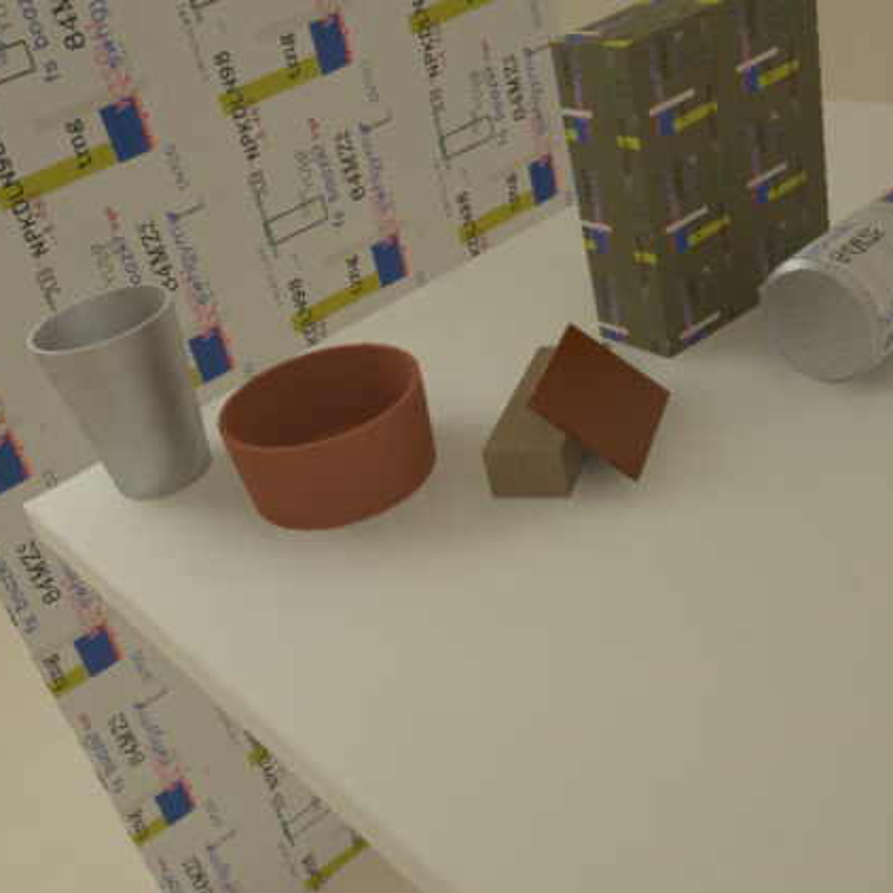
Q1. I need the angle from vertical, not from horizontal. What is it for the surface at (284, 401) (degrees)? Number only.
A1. 4

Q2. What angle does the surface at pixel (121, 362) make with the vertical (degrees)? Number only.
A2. 7

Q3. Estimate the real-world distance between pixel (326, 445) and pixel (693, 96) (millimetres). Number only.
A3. 285

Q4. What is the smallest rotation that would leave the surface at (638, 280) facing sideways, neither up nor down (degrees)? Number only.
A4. 0

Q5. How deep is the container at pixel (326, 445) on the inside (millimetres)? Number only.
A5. 52

